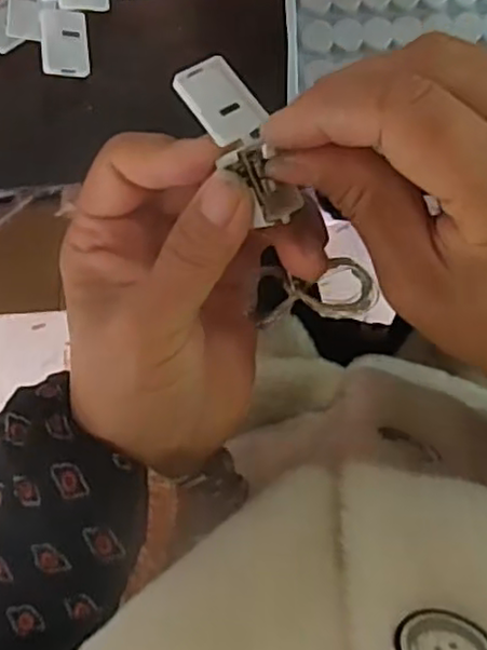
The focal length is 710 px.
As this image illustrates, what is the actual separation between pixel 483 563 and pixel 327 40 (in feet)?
0.61

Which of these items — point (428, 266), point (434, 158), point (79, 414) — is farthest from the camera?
point (79, 414)

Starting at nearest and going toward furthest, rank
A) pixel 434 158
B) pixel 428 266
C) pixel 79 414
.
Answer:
1. pixel 434 158
2. pixel 428 266
3. pixel 79 414

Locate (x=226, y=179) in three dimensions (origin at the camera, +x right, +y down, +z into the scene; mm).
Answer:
(-5, -43, 208)

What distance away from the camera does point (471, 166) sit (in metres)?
0.17

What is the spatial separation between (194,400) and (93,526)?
0.174ft

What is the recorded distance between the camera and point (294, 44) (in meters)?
0.27

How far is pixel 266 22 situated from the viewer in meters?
0.28

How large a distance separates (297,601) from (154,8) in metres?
0.22

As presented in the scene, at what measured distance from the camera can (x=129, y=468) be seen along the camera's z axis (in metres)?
0.25

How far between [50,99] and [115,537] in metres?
0.17

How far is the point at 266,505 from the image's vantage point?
259 mm

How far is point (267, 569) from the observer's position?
0.23 metres

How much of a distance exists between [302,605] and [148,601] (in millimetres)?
46

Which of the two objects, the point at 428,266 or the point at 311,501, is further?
the point at 311,501

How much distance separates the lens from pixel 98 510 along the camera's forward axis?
0.818 feet

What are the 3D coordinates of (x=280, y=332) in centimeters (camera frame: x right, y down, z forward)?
(2.0, 0.2, 42.1)

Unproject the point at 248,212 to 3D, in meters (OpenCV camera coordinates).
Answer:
(0.002, -0.035, 0.215)

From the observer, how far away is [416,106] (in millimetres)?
172

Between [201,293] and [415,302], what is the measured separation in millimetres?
63

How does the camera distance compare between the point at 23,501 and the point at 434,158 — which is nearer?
the point at 434,158

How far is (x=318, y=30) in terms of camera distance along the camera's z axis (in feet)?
0.90
